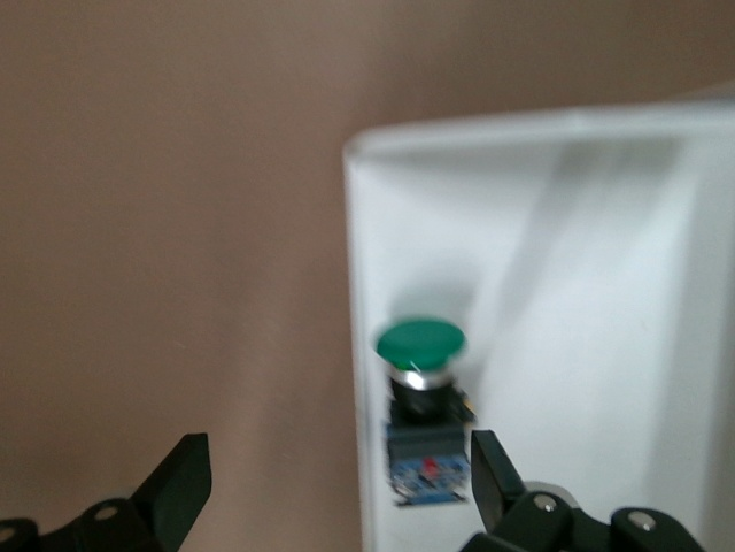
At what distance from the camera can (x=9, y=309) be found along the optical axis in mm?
287

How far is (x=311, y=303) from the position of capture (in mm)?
287

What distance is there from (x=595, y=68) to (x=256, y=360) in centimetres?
27.1

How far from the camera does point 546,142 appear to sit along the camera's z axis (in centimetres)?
25.4

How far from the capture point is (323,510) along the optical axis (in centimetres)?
32.2

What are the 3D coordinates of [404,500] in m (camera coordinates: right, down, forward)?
(0.021, 0.139, 0.275)

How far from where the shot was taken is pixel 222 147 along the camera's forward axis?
10.31 inches

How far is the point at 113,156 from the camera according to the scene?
263mm

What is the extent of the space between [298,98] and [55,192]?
160 mm

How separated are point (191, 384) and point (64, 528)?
0.663ft

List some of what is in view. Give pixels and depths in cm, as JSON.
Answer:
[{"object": "drawer wall", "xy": [357, 345], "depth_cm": 29.3}]

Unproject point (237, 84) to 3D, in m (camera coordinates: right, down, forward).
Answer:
(-0.076, -0.110, 0.252)

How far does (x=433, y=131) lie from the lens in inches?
10.05

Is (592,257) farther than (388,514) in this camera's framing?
No

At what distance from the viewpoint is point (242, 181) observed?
26.7 cm

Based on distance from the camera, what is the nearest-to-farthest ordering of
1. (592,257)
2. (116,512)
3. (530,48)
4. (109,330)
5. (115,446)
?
(116,512)
(530,48)
(592,257)
(109,330)
(115,446)

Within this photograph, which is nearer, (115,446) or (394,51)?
(394,51)

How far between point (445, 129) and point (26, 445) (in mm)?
357
